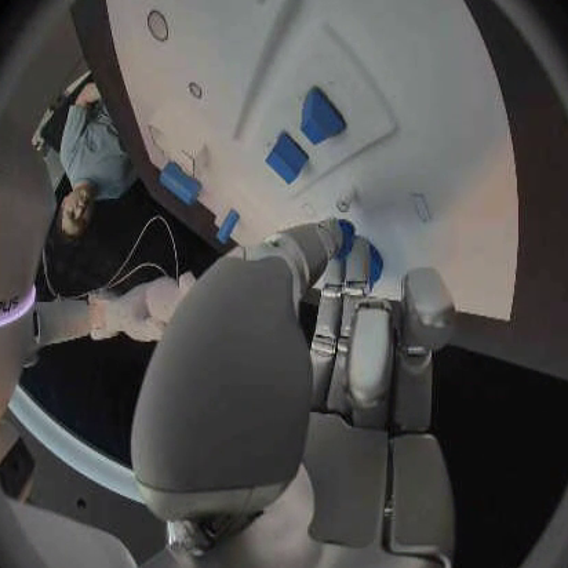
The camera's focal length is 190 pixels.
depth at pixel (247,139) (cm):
14
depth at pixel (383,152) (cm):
9
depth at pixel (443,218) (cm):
9
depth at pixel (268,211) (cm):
22
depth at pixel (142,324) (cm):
36
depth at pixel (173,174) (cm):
24
